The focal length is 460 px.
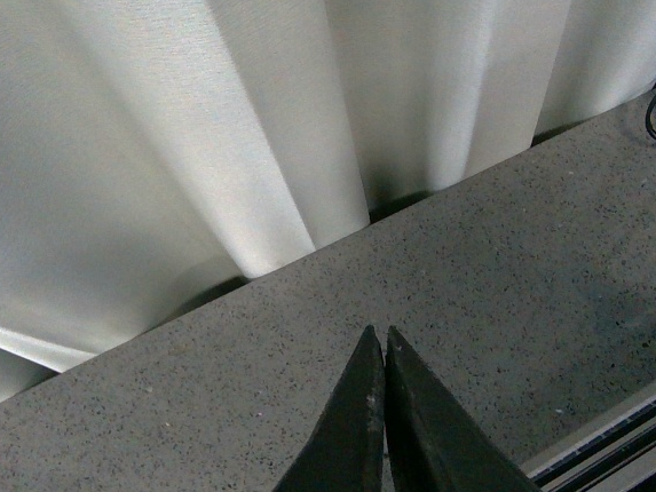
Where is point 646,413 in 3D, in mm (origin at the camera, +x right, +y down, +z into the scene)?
(193, 102, 272)

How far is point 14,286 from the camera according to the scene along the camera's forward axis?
0.850 feet

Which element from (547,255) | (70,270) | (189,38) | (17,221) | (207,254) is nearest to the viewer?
(189,38)

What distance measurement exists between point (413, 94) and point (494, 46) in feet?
0.217

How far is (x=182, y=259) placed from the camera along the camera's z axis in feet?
1.239

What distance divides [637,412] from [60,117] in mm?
371

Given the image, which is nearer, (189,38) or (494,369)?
(189,38)

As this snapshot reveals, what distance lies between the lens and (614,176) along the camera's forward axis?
1.197 ft

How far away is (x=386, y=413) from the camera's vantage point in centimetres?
8.7

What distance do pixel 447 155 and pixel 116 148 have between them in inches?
9.24

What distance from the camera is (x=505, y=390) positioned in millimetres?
294

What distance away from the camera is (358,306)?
342mm

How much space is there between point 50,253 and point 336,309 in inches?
7.51

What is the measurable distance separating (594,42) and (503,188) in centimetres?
13.2

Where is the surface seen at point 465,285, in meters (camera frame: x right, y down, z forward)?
(0.102, 0.029, 0.337)

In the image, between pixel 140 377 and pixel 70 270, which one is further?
pixel 140 377

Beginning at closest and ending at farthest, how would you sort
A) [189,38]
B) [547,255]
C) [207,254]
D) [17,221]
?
[189,38], [17,221], [547,255], [207,254]

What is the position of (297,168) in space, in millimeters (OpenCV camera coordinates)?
(-18, -46, 271)

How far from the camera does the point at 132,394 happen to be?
335 mm

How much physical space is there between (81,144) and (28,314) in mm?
110

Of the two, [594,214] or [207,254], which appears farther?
[207,254]

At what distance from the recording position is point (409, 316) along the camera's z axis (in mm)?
331

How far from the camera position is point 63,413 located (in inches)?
13.21
